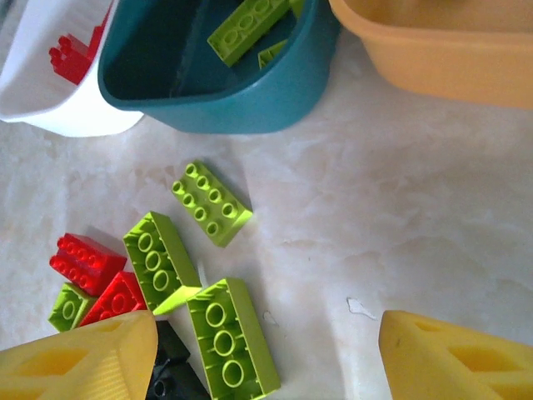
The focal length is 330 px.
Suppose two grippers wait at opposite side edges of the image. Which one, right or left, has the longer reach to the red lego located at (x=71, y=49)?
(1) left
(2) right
2
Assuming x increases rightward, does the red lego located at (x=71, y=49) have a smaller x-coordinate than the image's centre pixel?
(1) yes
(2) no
1
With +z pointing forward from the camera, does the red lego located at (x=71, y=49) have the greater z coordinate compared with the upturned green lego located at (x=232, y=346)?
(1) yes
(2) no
1
